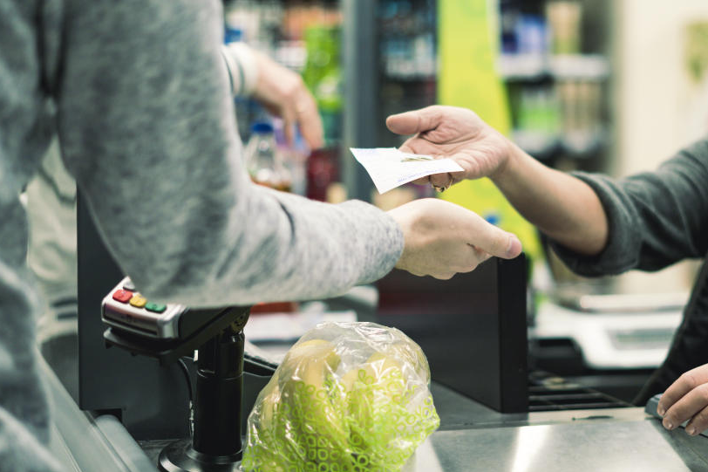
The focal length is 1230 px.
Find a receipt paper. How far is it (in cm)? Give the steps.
Pixel: (399, 166)
Edges: (356, 159), (463, 169)
Span in the image = sqrt((463 - 356)^2 + (169 - 159)^2) = 107 px
Real span ≈ 12.8 cm
Distance from the camera = focal length * real span / span in the image = 1230 * 12.8 / 107 = 147.1 cm
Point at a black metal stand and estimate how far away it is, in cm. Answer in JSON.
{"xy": [213, 420], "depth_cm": 132.0}
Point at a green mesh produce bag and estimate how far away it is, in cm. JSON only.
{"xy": [336, 428], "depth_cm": 119.1}
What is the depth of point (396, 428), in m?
1.20
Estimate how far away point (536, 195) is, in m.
1.91
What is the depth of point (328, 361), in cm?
123.6
